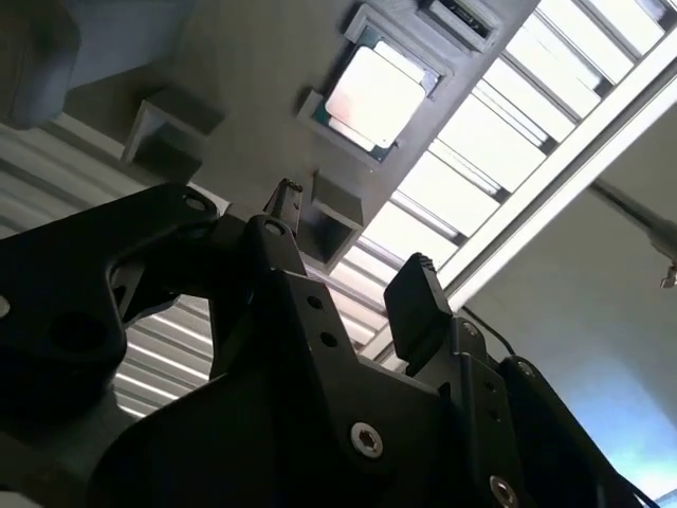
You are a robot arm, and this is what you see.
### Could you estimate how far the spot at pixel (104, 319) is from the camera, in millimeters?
65 millimeters

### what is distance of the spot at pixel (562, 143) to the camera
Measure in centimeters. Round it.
25 centimeters

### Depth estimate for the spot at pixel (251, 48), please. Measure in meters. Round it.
0.22 meters

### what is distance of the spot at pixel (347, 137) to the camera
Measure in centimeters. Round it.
23 centimeters

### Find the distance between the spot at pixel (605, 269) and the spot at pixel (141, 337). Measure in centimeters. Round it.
140 centimeters

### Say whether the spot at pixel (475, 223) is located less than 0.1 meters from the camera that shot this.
nope

